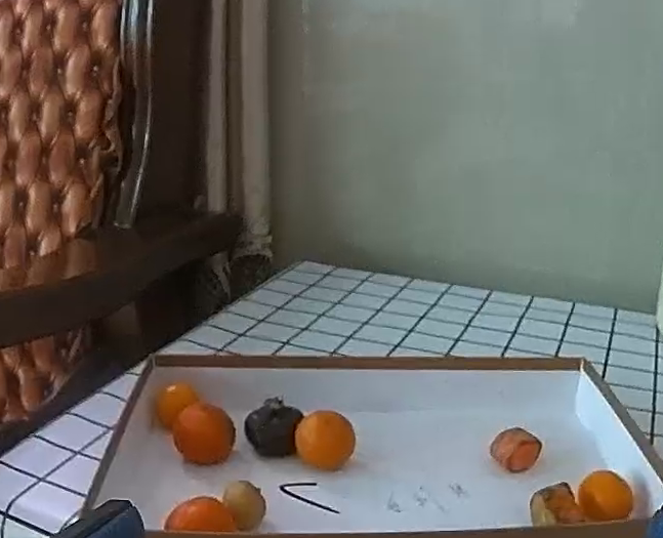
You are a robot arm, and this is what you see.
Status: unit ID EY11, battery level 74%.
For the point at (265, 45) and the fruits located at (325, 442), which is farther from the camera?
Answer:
point at (265, 45)
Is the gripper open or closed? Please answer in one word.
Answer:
Open
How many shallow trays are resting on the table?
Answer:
There is one shallow tray resting on the table.
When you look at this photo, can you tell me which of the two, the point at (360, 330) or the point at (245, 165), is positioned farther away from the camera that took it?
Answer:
point at (245, 165)
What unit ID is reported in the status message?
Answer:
The reported unit ID is EY11.
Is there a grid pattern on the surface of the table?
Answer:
Yes, the surface of the table has a grid pattern.
